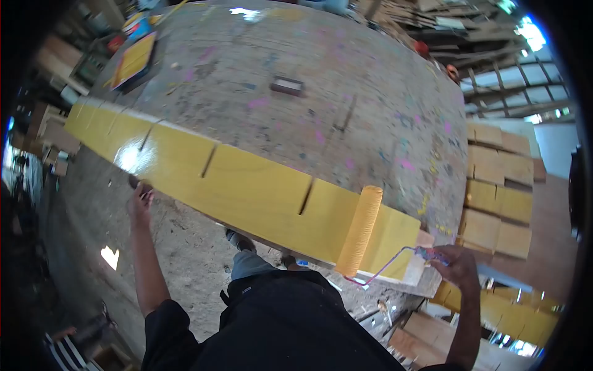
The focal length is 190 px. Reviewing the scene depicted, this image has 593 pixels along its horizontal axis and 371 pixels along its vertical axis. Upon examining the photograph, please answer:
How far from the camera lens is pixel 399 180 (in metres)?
0.603

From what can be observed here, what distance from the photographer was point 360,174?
0.600 m

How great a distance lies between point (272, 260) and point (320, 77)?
1240 mm

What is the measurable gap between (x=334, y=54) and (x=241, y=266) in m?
0.967

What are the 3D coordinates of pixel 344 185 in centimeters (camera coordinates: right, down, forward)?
(16.0, -2.4, 58.7)

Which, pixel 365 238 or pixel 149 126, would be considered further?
pixel 149 126

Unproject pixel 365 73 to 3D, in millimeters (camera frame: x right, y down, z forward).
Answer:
(306, -510, 652)

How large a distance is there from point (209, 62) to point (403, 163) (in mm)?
908

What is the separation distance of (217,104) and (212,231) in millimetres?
1044

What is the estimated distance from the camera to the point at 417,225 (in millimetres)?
499

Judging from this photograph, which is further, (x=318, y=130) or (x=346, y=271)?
(x=318, y=130)

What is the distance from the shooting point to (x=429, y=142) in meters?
0.632

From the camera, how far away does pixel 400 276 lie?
497 millimetres

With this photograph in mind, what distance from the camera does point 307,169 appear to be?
1.930 feet

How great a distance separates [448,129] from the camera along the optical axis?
0.642 m

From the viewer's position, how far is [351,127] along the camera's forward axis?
61.8 centimetres

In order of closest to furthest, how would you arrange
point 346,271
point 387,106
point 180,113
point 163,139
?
1. point 346,271
2. point 163,139
3. point 180,113
4. point 387,106

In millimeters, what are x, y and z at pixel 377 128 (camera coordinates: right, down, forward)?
(306, -240, 623)

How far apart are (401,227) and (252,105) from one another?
62.7cm

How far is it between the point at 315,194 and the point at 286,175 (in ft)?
0.300

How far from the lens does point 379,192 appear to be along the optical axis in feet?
1.483

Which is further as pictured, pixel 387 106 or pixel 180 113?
pixel 387 106

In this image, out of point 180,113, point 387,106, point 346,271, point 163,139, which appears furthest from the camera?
point 387,106
